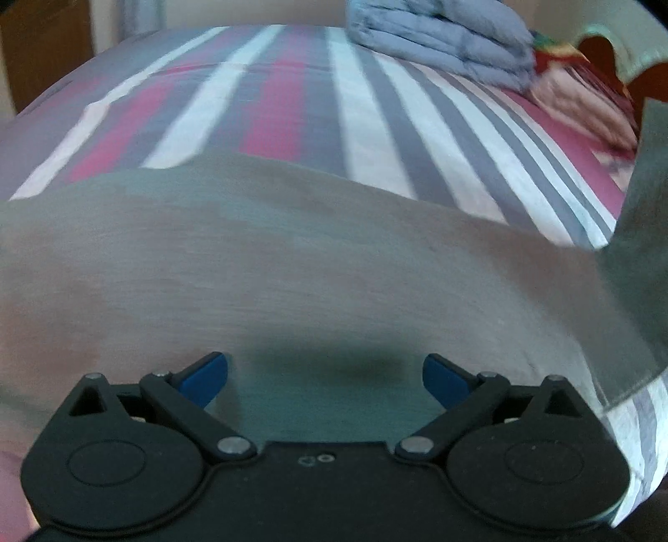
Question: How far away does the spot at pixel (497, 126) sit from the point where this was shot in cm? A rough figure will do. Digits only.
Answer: 43

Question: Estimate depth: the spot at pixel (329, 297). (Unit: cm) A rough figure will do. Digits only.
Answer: 18

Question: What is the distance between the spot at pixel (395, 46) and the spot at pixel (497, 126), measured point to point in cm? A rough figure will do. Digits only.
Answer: 41

